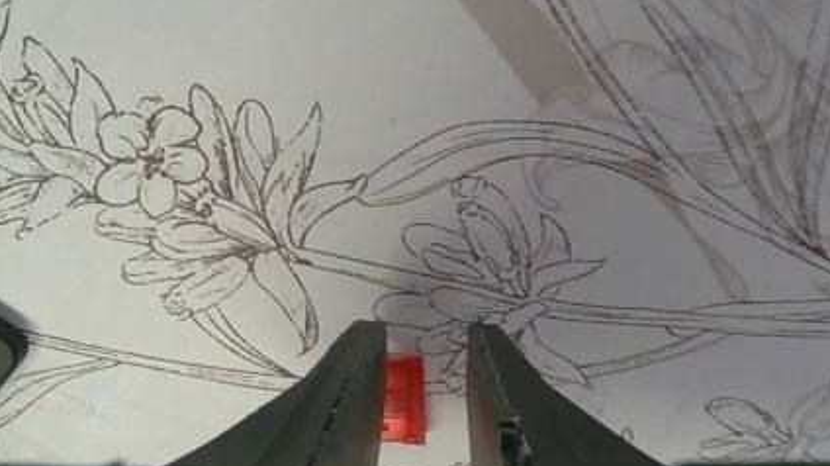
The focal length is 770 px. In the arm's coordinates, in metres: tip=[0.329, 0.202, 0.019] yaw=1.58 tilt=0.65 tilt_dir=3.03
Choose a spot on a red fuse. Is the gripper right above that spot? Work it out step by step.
Red fuse: at (406, 402)
Where the gripper would land: (404, 321)
Gap right in the image ≈ 0.000 m
Gap up in the image ≈ -0.017 m
Image right, in the arm's axes = (cos(yaw), sin(yaw)) = (cos(1.58), sin(1.58)) = (-0.009, 1.000)
Image up, in the arm's axes = (-sin(yaw), cos(yaw)) = (-1.000, -0.009)
Move = gap right × image right + gap up × image up = 0.000 × (-0.009, 1.000) + (-0.017) × (-1.000, -0.009) = (0.017, 0.000) m
New position = tip + move = (0.329, 0.202) + (0.017, 0.000) = (0.346, 0.202) m
Distance to move = √(0.017² + 0.000²) = 0.017 m
Lined up (within 0.02 m)? 0.017 < 0.02, so yes
